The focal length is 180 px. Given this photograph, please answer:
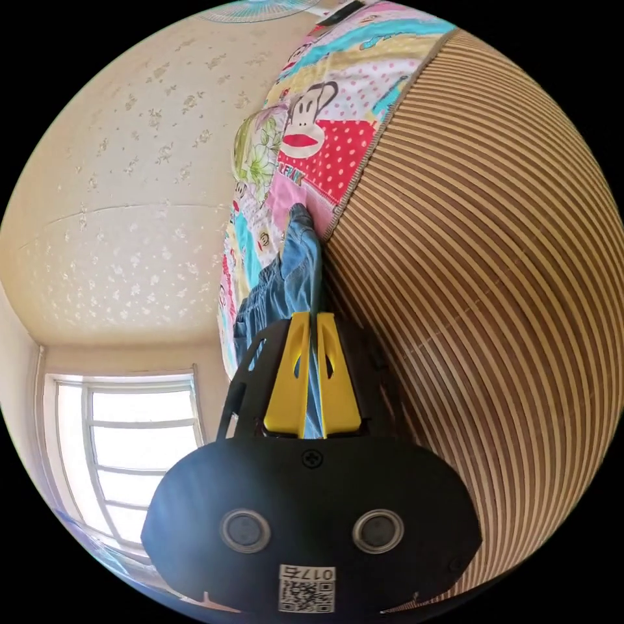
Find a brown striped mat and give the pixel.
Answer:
(494, 292)

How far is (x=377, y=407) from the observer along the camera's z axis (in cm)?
6.3

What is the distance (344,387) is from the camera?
0.237 feet

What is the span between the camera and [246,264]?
0.497 meters

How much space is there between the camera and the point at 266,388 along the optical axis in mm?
71

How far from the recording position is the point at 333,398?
6.9 centimetres

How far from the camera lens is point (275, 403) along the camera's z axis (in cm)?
6.6

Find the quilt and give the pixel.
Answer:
[325,130]

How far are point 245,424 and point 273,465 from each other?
0.021 metres

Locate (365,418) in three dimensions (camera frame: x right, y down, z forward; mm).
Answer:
(20, 37, 61)

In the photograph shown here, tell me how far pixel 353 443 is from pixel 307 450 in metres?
0.014

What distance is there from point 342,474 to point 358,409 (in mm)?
28

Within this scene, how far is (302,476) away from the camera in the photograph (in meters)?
0.039

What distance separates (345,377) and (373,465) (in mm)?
39

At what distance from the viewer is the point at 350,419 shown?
61 mm

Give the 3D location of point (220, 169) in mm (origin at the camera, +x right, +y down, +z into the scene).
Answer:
(-434, -709, 632)
